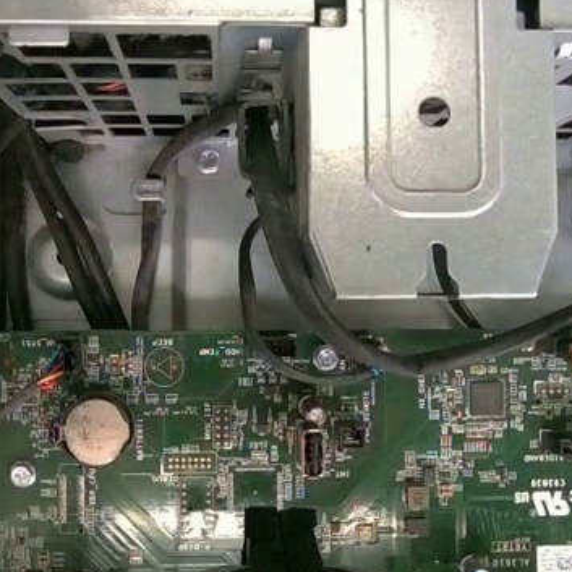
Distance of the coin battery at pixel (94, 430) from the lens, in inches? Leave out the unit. 7.6
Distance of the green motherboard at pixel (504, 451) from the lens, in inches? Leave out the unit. 8.0
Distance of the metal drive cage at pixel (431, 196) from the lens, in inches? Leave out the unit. 4.8
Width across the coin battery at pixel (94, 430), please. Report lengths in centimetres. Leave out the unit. 2.2
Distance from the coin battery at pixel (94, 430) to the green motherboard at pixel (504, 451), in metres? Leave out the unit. 0.129
